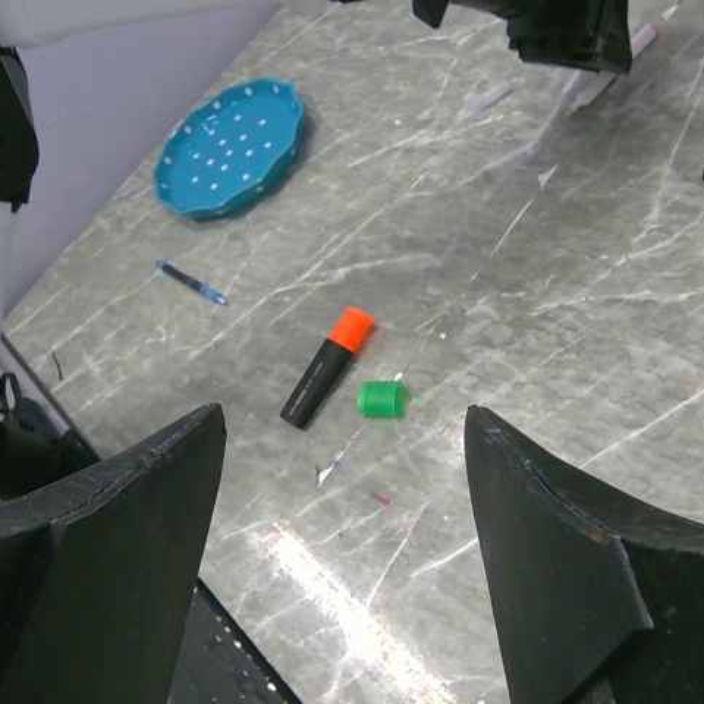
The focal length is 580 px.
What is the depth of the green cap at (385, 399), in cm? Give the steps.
Actual size ≈ 3.3 cm
Endpoints: (358, 399), (404, 399)
Size in pixels = 404 - 358 = 46 px
Distance = focal length · actual size / size in pixels = 580 · 3.3 / 46 = 41.6 cm
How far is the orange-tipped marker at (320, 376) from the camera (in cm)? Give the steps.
Actual size ≈ 10.5 cm
Endpoints: (289, 423), (363, 312)
Size in pixels = √((363 - 289)² + (423 - 312)²) = 133 px
Distance = focal length · actual size / size in pixels = 580 · 10.5 / 133 = 45.8 cm
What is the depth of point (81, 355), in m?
0.610
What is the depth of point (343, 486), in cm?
41.7
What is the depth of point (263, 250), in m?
0.568
